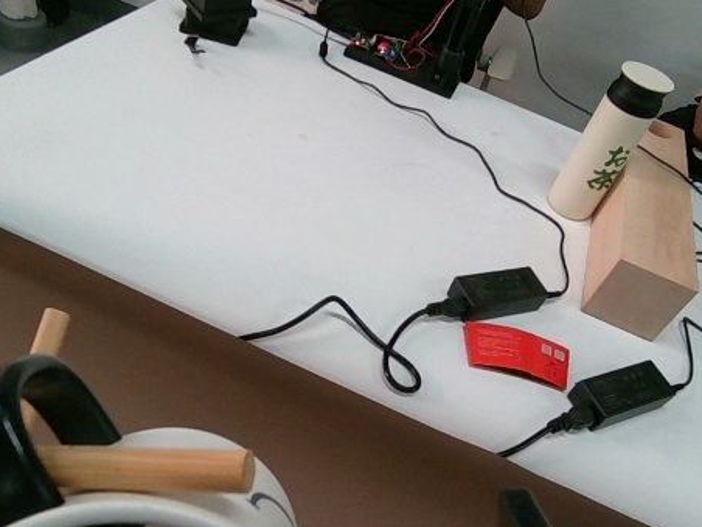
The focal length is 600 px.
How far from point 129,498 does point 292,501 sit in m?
0.363

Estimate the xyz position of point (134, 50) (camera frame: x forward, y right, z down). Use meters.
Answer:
(0.889, -0.317, -0.311)

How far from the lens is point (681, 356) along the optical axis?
0.699 meters

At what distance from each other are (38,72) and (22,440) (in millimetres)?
799

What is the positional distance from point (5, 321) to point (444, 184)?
0.553 meters

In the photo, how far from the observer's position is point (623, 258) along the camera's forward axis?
2.158 ft

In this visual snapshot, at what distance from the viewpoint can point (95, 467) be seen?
0.137 metres

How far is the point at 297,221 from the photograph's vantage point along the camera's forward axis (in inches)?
27.92

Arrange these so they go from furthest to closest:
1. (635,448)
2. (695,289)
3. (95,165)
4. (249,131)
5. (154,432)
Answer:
1. (249,131)
2. (95,165)
3. (695,289)
4. (635,448)
5. (154,432)

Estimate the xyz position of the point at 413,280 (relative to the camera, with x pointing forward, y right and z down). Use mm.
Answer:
(686, 72, 20)

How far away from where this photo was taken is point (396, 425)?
0.542m

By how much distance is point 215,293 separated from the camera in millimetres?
608

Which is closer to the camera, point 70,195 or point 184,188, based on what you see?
point 70,195

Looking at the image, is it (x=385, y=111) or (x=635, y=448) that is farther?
(x=385, y=111)

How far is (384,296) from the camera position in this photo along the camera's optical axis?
2.158ft

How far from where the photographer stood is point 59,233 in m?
0.616

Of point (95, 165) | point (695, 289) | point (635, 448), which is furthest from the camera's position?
point (95, 165)

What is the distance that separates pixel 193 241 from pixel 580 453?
0.449m

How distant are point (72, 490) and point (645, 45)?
216.3 centimetres

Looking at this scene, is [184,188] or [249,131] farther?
[249,131]

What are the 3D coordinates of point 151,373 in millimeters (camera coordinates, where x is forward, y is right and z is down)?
(522, -173, 96)

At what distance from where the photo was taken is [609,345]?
0.684 metres

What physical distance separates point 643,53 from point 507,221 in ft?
4.815
